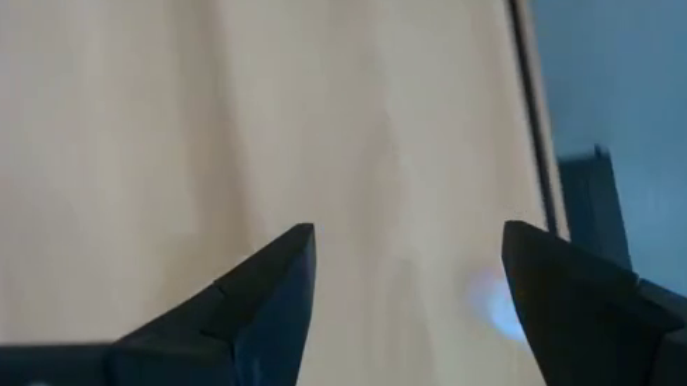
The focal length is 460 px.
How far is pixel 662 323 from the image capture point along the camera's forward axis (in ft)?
0.20

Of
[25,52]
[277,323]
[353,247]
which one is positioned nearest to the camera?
[277,323]

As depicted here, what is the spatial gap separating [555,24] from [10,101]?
1253 mm

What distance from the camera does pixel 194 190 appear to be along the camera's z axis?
33.9 centimetres

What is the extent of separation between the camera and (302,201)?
0.30 metres

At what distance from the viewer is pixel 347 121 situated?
29.8cm

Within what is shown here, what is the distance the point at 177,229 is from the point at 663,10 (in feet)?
4.81

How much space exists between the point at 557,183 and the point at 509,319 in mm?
101

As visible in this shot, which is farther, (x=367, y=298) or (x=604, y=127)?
(x=604, y=127)

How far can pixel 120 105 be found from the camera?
0.34m

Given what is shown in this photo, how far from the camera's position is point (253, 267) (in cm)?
8.2

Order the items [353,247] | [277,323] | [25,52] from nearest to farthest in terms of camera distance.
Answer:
[277,323] < [353,247] < [25,52]

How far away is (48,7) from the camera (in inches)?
13.17

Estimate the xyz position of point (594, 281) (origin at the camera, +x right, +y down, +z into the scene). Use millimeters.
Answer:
(41, 15, 73)

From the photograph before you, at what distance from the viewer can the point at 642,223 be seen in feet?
3.98

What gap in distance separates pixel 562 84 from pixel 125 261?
119.5cm

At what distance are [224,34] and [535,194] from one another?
0.25 metres

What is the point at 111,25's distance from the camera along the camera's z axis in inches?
13.26

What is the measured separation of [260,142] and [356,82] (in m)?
0.07

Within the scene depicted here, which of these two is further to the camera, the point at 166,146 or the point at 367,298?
the point at 166,146

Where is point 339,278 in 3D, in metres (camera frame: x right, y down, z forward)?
(-0.002, 0.055, 0.298)

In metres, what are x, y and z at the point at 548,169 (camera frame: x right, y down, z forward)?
(0.144, -0.017, 0.311)

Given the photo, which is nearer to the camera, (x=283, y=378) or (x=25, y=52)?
(x=283, y=378)
